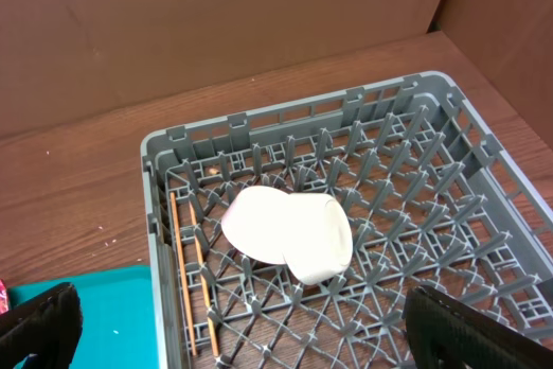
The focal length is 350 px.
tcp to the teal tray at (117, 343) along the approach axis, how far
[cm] Approximately 25.5 cm.
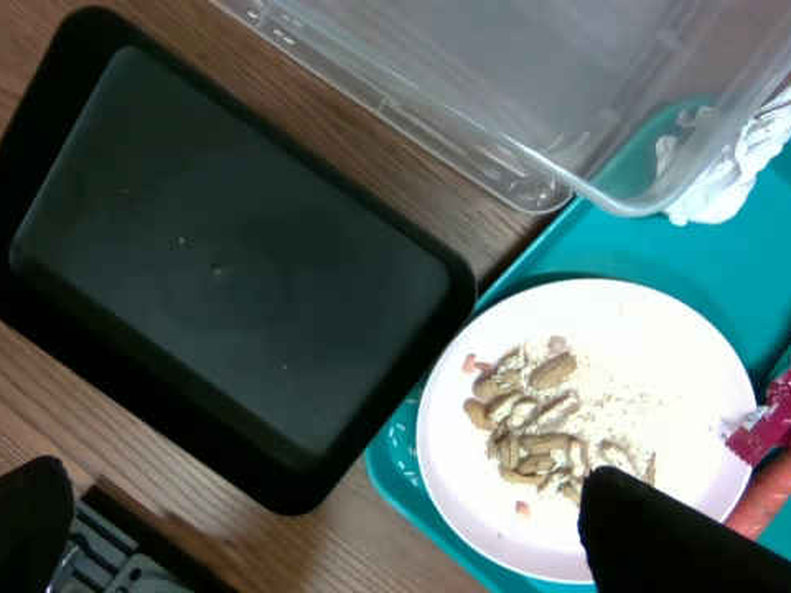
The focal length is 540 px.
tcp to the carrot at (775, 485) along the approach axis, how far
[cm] Approximately 15.4 cm.
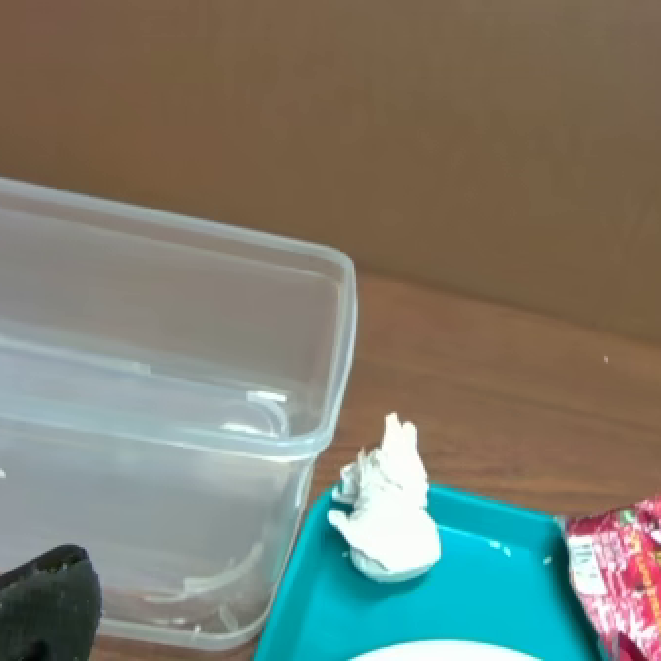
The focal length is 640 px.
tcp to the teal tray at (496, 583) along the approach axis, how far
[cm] Approximately 16.7 cm.
